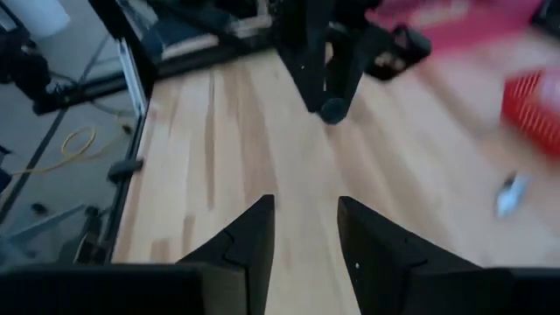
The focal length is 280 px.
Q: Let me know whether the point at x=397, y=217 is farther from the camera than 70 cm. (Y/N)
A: N
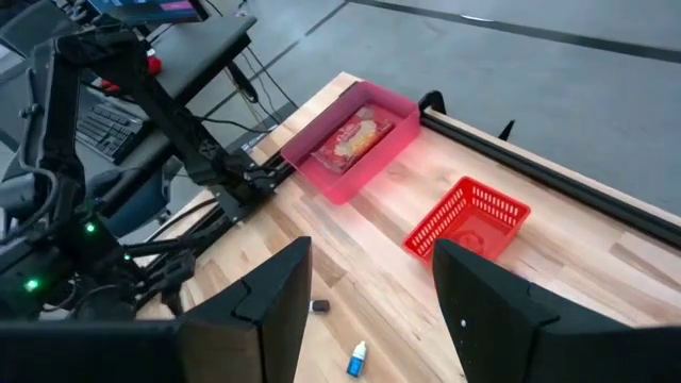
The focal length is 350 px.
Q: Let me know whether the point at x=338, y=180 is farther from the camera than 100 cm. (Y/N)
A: N
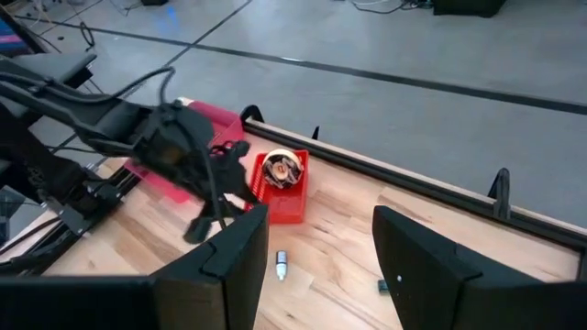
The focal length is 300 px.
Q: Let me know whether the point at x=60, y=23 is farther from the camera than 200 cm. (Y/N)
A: Y
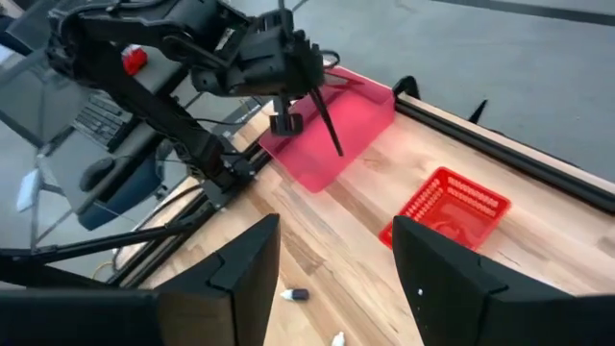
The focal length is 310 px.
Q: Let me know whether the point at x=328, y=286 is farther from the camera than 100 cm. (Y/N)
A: N
